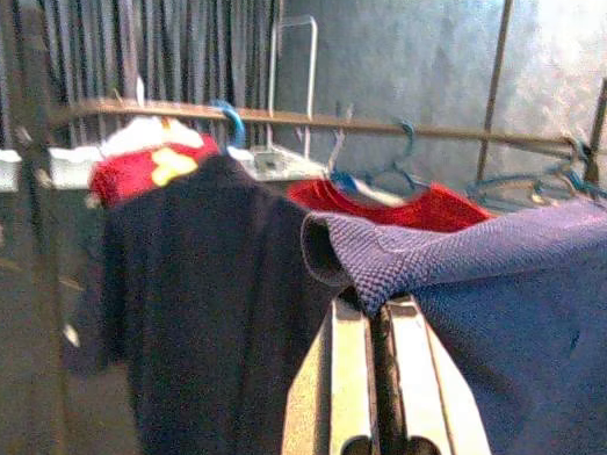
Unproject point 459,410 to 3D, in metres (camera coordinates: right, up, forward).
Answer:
(0.025, -0.029, 0.073)

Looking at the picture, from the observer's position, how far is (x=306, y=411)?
2.90 inches

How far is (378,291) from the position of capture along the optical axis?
3.67 inches

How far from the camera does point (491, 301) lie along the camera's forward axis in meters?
0.116

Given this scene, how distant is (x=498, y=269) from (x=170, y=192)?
0.536 m

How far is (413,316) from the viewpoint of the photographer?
8.8cm

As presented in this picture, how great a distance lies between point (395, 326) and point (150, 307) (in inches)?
23.47

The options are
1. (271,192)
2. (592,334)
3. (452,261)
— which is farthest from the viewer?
(271,192)

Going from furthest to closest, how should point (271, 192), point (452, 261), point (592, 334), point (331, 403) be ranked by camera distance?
1. point (271, 192)
2. point (592, 334)
3. point (452, 261)
4. point (331, 403)

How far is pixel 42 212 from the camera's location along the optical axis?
49.6 cm

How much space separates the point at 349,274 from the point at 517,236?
0.048 meters

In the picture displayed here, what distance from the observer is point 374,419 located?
0.238ft

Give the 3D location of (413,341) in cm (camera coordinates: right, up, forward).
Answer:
(2.0, -2.0, 8.3)

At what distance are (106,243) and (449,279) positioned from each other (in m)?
0.609

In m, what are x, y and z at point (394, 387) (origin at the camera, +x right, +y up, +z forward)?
(0.015, -0.026, 0.077)

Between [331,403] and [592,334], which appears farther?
[592,334]

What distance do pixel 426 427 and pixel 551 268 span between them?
73 millimetres

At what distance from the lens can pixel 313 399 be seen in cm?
7.5

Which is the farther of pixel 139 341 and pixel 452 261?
pixel 139 341

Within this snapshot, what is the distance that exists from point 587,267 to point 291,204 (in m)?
0.429

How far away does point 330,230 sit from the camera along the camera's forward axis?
0.109m

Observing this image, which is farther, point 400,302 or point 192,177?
point 192,177

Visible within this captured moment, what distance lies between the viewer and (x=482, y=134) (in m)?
0.779
